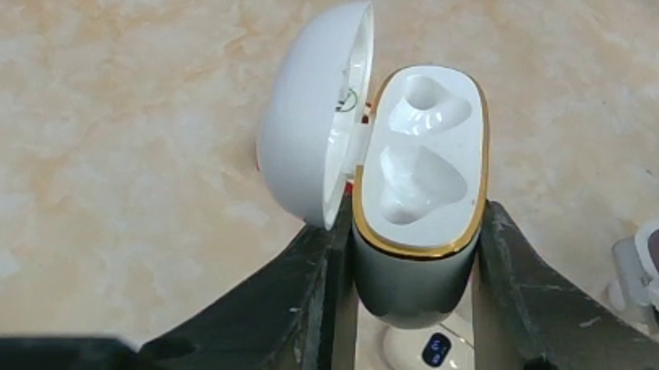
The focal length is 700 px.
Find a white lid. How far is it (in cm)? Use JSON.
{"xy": [312, 120], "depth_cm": 10.9}
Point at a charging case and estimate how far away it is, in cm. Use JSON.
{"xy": [413, 153], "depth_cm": 12.6}
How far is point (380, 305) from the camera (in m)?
0.122
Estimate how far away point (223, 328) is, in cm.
8.3
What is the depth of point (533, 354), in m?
0.076
